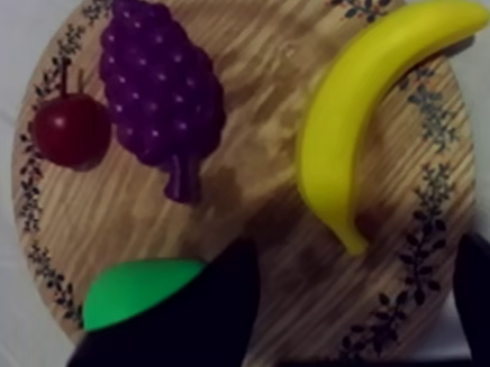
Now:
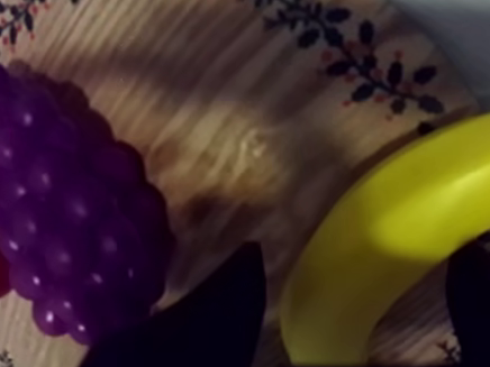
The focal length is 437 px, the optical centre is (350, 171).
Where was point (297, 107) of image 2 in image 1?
[313, 24]
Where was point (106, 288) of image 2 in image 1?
[180, 106]
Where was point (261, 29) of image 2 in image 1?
out of view
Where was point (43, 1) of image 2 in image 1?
out of view
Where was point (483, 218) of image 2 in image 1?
[417, 46]
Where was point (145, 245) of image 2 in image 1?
[211, 91]
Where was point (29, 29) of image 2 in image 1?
out of view
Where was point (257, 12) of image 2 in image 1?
out of view
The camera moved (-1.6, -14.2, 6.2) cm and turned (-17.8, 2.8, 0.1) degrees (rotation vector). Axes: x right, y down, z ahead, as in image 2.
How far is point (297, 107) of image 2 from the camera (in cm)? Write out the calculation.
Same point in image 1: (313, 24)
Lens distortion: too large to triangulate
Depth ≈ 15.3 cm
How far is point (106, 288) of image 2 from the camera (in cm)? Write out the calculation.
Same point in image 1: (180, 106)
Lens distortion: too large to triangulate
Depth ≈ 13.3 cm
